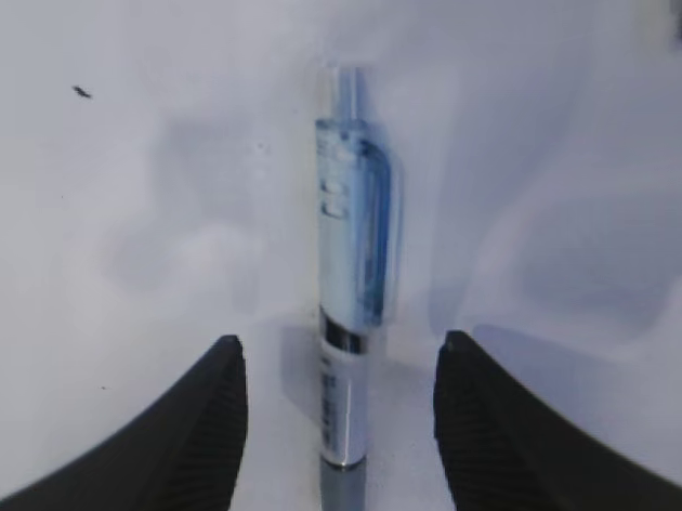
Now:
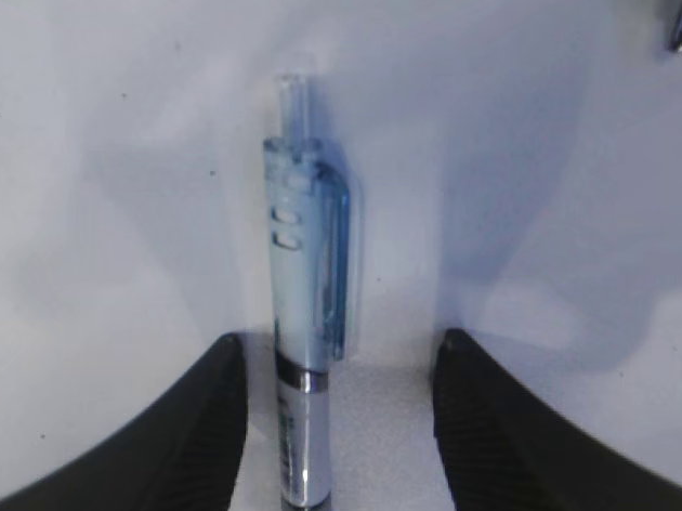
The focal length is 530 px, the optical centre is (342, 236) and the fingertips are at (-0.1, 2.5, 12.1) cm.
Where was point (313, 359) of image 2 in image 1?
[355, 323]
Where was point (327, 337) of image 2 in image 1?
[367, 304]
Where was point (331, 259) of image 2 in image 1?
[373, 231]
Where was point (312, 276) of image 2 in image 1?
[355, 244]
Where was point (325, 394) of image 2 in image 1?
[363, 357]
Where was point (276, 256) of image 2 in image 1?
[324, 224]
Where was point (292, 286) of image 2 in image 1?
[338, 253]
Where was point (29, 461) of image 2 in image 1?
[96, 413]
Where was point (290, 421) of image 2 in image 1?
[332, 380]
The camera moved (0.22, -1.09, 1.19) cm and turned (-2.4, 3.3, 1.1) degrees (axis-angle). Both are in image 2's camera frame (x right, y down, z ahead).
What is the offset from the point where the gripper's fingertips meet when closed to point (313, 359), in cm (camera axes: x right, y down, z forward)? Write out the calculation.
Same point in image 1: (355, 323)
Lens distortion: small
With the camera's turn undone = (355, 323) rotated by (2.4, -3.3, -1.1) degrees = (326, 300)
Shift in y = 300 - 359 = -59 px
Pixels from centre = 300 - 236 = 64 px
Depth = (focal length * move down - pixels from centre * move ahead) / shift = (530 * (-1.09) - 64 * 1.19) / (-59) = (-577.7 - 76.16) / (-59) = -653.86 / (-59) = 11.1 cm
Right of the camera = (x - centre x) * depth / focal length = (313 - 342) * 11.1 / 530 = -0.6 cm
Down from the camera = (y - centre y) * depth / focal length = (359 - 236) * 11.1 / 530 = 2.6 cm
From the fingertips = (right, down, depth) - fingertips = (-0.6, 2.6, 11.1) - (-0.1, 2.5, 12.1) = (-0.5, 0.1, -1.0) cm
Would closing now pinch that exact spot? yes
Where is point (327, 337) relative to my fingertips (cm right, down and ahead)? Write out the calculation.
Same point in image 1: (367, 304)
Lens distortion: small
With the camera's turn undone = (367, 304) rotated by (2.4, -3.3, -1.1) degrees = (337, 281)
Shift in y = 281 - 337 = -56 px
Pixels from centre = 281 - 236 = 45 px
Depth = (focal length * move down - pixels from centre * move ahead) / shift = (530 * (-1.09) - 45 * 1.19) / (-56) = (-577.7 - 53.55) / (-56) = -631.25 / (-56) = 11.3 cm
Right of the camera = (x - centre x) * depth / focal length = (327 - 342) * 11.3 / 530 = -0.3 cm
Down from the camera = (y - centre y) * depth / focal length = (337 - 236) * 11.3 / 530 = 2.2 cm
From the fingertips = (right, down, depth) - fingertips = (-0.3, 2.2, 11.3) - (-0.1, 2.5, 12.1) = (-0.2, -0.3, -0.8) cm
Would closing now pinch that exact spot? yes
